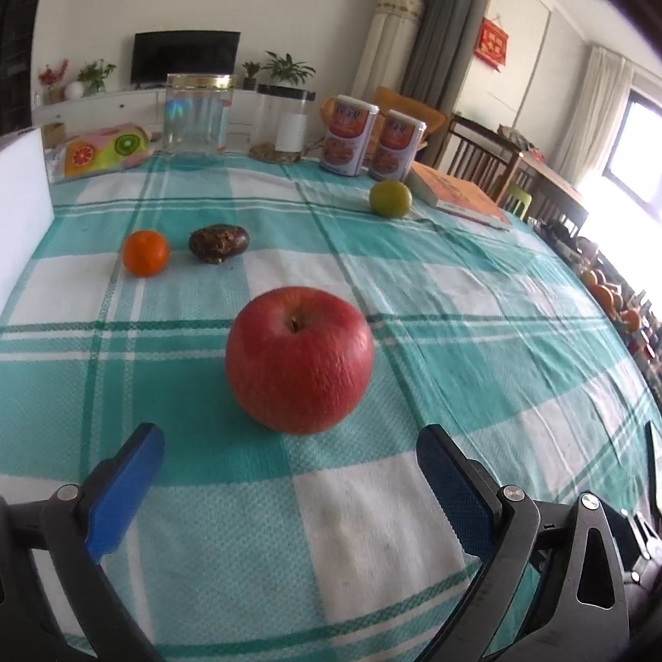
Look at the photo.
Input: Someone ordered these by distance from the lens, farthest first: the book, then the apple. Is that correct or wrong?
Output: correct
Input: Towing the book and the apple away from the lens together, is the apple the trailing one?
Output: yes
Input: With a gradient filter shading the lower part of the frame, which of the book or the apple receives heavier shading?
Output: the apple
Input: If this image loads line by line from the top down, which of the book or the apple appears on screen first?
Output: the book
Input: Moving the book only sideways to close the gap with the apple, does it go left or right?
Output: left
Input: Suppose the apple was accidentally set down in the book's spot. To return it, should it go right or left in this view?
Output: left
